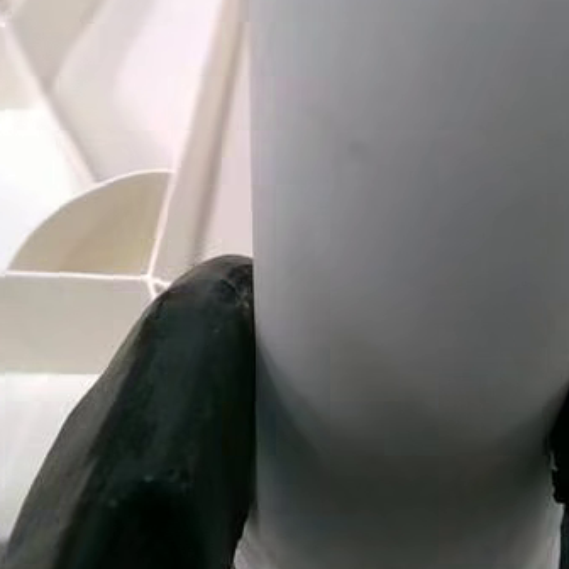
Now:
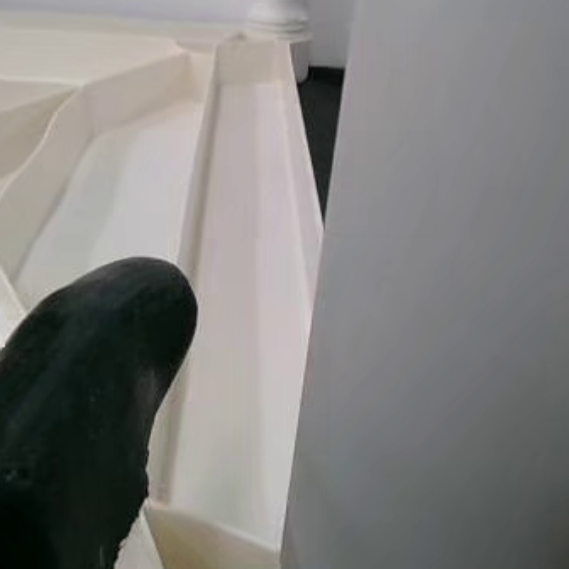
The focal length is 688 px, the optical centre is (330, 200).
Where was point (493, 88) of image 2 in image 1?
out of view
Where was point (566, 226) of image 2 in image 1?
out of view
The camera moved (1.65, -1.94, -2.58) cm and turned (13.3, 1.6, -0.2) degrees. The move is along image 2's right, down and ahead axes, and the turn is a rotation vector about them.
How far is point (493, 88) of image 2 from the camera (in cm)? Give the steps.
Match in image 1: out of view, so can't triangulate
Depth ~ 5.5 cm
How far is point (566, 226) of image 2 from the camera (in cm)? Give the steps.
Match in image 1: out of view, so can't triangulate
Depth ~ 5.8 cm
